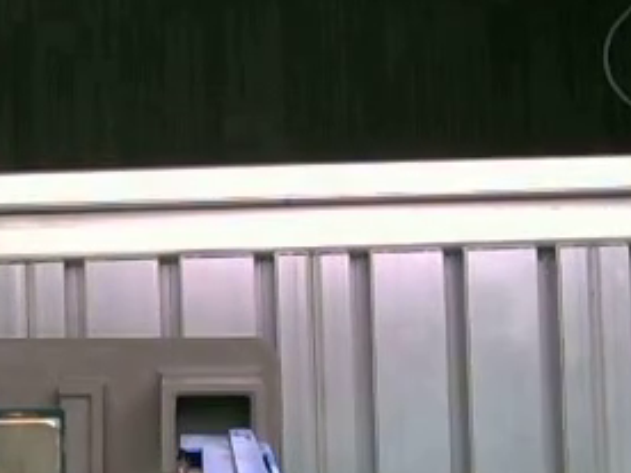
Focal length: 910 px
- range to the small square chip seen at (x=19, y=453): 34.1 cm
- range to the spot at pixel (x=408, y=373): 38.5 cm
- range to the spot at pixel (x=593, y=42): 128.1 cm
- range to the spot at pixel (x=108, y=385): 35.8 cm
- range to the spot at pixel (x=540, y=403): 39.2 cm
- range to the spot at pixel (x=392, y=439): 38.2 cm
